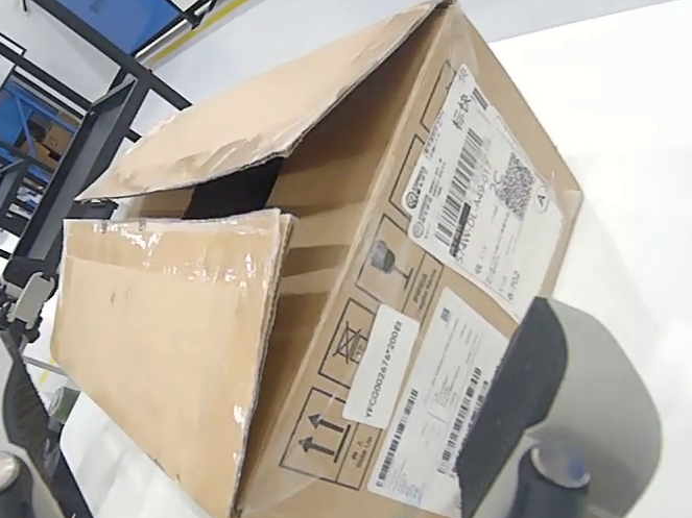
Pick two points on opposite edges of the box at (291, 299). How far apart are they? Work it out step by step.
Actual size ~ 23.3 cm
Edge pixels: (211, 515), (399, 13)
Size in pixels = sqrt((399 - 211)**2 + (515 - 13)**2) = 536 px
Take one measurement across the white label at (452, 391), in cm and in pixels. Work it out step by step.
Actual size ~ 9.9 cm
Edge pixels: (411, 503), (481, 317)
Size in pixels = sqrt((481 - 411)**2 + (503 - 317)**2) = 199 px
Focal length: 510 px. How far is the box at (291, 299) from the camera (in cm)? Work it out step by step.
Depth = focal length * actual size / size in pixels = 510 * 23.3 / 536 = 22.2 cm
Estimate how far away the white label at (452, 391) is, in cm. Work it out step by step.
Depth = focal length * actual size / size in pixels = 510 * 9.9 / 199 = 25.4 cm
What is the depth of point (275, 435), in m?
0.19
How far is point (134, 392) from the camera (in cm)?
27.4
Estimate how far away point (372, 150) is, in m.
0.22
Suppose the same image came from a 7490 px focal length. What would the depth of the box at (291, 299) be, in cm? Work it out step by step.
Depth = focal length * actual size / size in pixels = 7490 * 23.3 / 536 = 325.6 cm
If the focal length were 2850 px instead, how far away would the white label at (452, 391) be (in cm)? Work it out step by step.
Depth = focal length * actual size / size in pixels = 2850 * 9.9 / 199 = 141.8 cm
